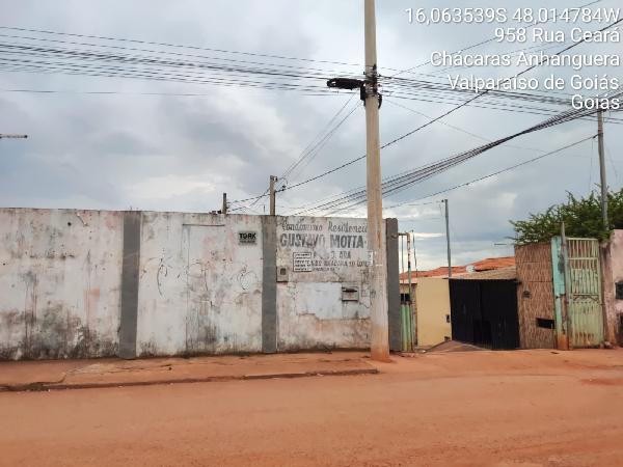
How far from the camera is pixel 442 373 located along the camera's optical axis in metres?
9.18

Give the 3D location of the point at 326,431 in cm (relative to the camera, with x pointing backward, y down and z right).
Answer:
(-547, 226, 17)

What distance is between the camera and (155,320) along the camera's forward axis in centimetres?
1014

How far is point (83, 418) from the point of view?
19.7ft

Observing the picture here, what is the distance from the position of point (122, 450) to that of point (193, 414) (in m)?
1.41

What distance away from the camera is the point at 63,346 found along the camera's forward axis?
971cm

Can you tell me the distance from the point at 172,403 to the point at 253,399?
3.76 feet

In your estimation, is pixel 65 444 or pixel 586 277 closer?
pixel 65 444

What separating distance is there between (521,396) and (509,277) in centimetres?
916

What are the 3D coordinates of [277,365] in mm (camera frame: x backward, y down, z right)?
(-9422, 2602, -663)

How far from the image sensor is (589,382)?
8625 millimetres

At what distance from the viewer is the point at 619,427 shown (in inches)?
228

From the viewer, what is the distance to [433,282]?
89.3ft

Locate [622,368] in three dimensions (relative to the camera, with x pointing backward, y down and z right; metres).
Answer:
(-10.11, 2.86, 6.56)

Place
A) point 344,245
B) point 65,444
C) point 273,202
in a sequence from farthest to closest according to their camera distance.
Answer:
point 273,202, point 344,245, point 65,444

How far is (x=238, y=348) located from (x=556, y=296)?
8.33m

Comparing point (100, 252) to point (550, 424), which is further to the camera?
point (100, 252)

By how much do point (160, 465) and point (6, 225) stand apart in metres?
7.48

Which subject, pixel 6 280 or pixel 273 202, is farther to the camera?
pixel 273 202

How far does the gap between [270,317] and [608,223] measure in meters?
12.4

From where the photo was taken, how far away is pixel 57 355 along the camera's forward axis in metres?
9.67

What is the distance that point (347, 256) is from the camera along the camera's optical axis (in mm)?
11414

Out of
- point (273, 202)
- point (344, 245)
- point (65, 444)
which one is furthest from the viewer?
point (273, 202)
